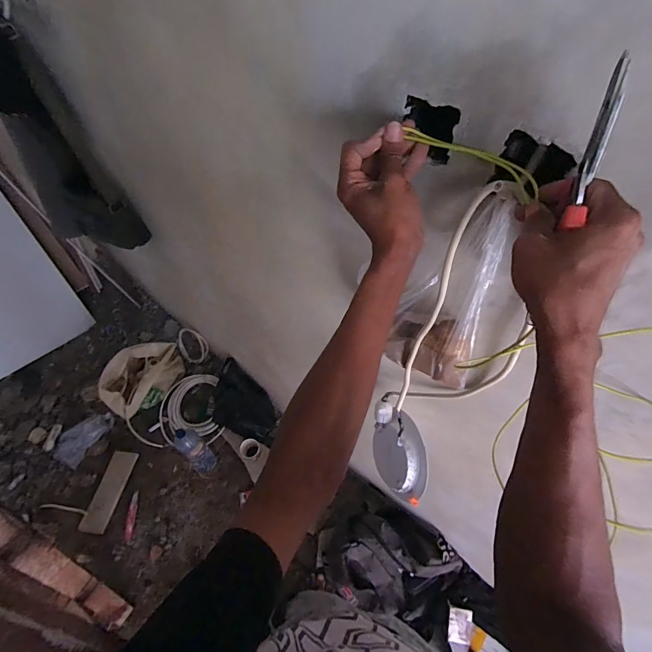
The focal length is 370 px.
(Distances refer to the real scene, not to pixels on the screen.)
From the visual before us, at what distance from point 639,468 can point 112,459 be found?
160.9 cm

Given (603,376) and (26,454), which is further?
(26,454)

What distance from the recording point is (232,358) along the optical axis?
60.69 inches

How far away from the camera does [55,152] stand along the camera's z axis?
1.052m

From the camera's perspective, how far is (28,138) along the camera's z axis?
990 mm

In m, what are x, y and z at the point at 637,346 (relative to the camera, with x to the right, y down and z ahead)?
(0.322, 0.022, 0.381)

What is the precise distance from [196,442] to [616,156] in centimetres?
134.7

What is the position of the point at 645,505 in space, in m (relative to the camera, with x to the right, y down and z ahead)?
(0.396, 0.223, 0.456)

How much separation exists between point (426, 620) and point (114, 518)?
43.62 inches

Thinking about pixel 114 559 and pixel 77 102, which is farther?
pixel 114 559

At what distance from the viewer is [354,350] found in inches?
14.66

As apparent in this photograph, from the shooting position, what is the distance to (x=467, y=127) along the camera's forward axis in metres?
0.340

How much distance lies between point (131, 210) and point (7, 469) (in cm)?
112.5

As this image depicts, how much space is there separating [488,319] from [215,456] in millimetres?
1350

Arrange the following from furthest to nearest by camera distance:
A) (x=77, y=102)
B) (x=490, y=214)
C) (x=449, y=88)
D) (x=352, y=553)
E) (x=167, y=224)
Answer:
1. (x=167, y=224)
2. (x=352, y=553)
3. (x=77, y=102)
4. (x=490, y=214)
5. (x=449, y=88)

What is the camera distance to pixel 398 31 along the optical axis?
0.338 metres

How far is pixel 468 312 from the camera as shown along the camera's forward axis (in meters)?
0.436

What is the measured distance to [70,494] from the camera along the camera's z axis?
4.575ft

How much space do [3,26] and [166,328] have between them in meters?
1.233

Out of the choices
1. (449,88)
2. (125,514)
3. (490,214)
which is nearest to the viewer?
(449,88)

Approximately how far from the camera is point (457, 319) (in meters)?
0.454

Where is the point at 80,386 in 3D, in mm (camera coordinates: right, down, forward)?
(-1086, 267, 1628)

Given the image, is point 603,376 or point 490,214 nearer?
point 490,214
